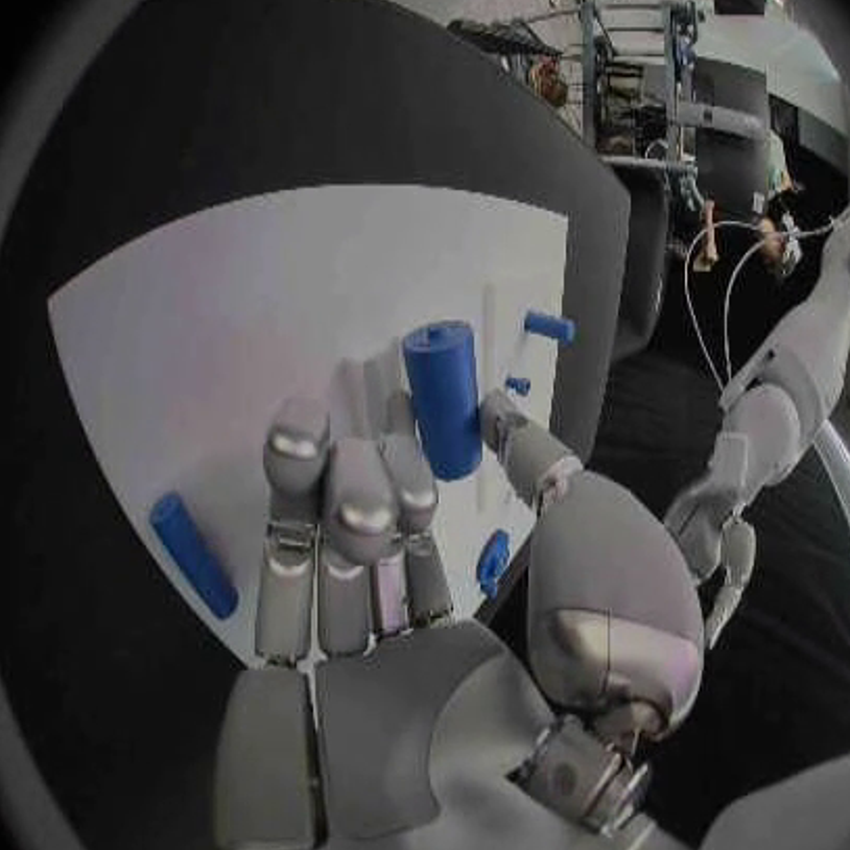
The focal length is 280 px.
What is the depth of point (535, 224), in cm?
21.2
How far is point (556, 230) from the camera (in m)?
0.241
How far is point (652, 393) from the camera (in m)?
1.796
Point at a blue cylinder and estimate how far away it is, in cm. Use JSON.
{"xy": [441, 366], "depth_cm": 12.3}
